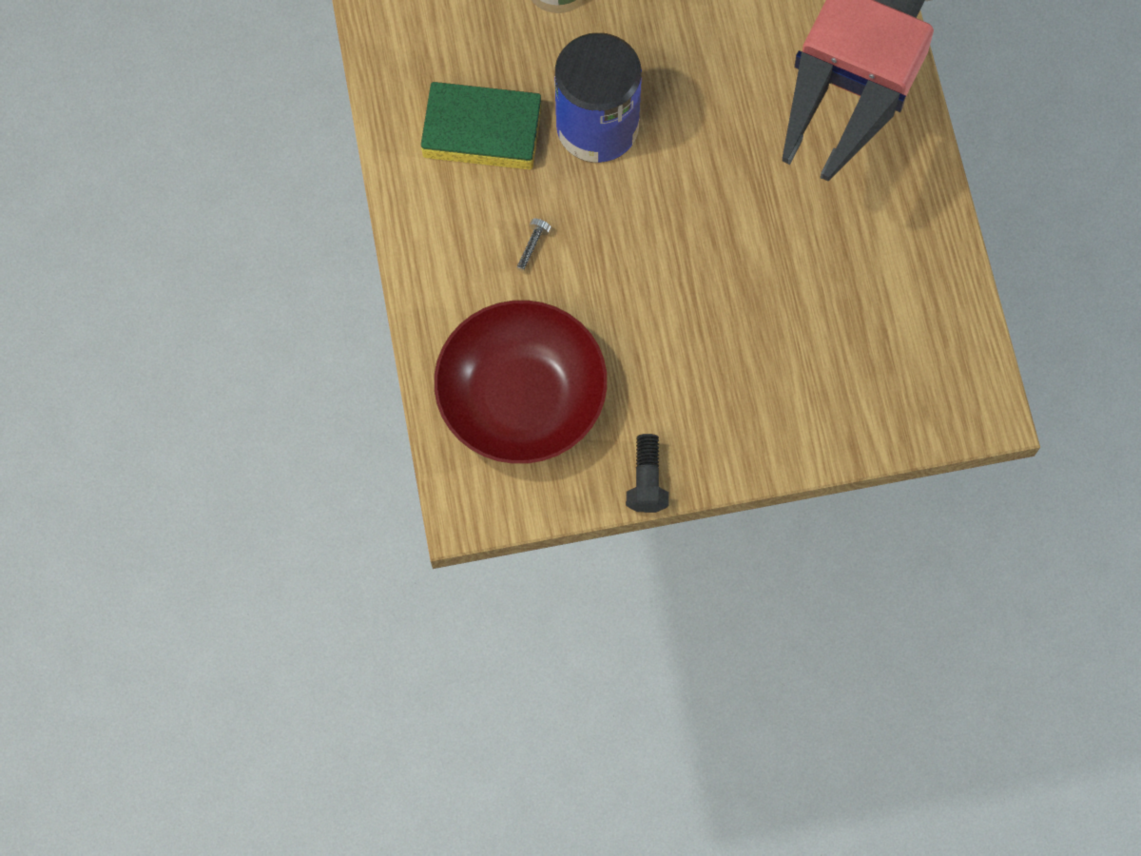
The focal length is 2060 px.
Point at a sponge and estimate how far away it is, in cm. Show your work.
Position in the image: (481, 126)
Edges: (425, 119), (537, 131)
Size in the image = √((537 − 425)² + (131 − 119)²) = 113 px
Real size ≈ 10.0 cm
Depth = focal length × real size / size in the image = 2060 × 10.0 / 113 = 182.3 cm
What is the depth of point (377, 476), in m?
2.59
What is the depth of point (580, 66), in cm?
175.3
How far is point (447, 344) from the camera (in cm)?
175.4
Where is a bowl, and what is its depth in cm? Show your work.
Position in the image: (520, 381)
Edges: (434, 381), (607, 381)
Size in the image = 607 − 434 = 173 px
Real size ≈ 14.7 cm
Depth = focal length × real size / size in the image = 2060 × 14.7 / 173 = 175.0 cm
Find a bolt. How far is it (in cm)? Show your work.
Position in the image: (647, 477)
Edges: (647, 434), (647, 512)
Size in the image = 512 − 434 = 78 px
Real size ≈ 6.8 cm
Depth = focal length × real size / size in the image = 2060 × 6.8 / 78 = 179.6 cm
